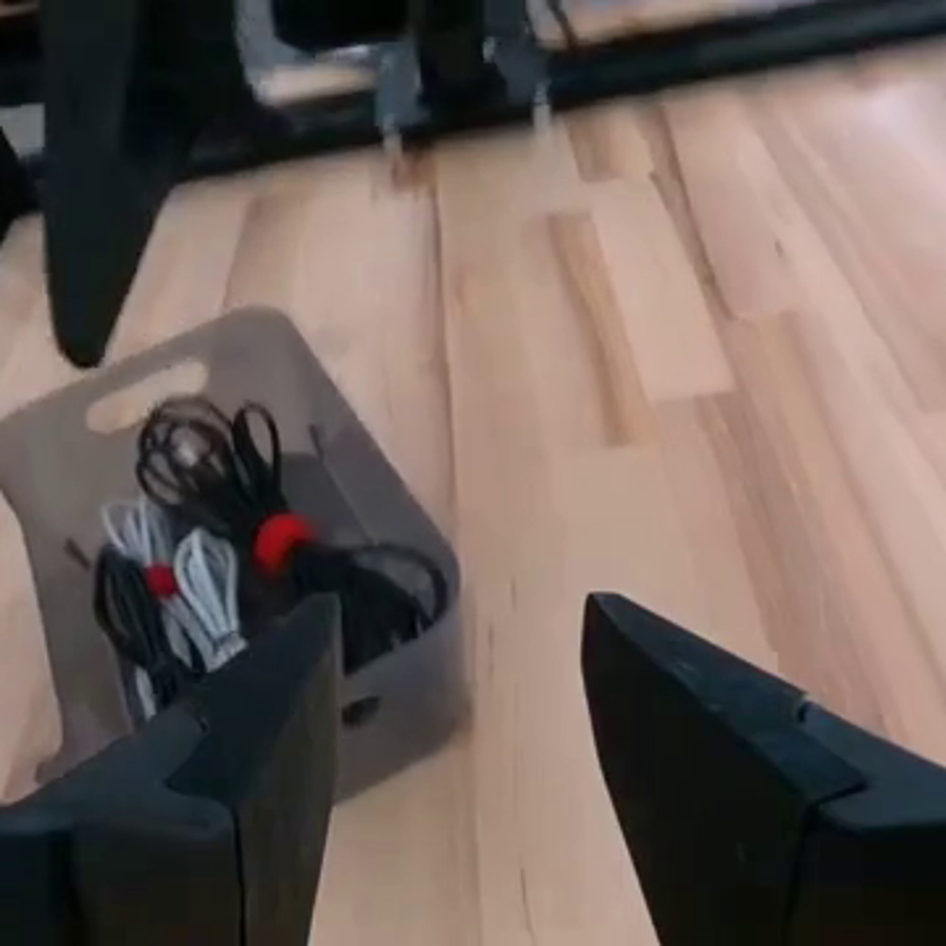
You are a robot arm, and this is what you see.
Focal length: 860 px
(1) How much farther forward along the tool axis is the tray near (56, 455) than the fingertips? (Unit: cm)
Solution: Roughly 25.3 cm.
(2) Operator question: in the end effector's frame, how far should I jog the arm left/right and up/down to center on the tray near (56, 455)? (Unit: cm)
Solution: It's 15.8 cm left and 6.3 cm down.
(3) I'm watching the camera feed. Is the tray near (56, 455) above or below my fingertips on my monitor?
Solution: In the photo, the tray near (56, 455) is above the fingertips.
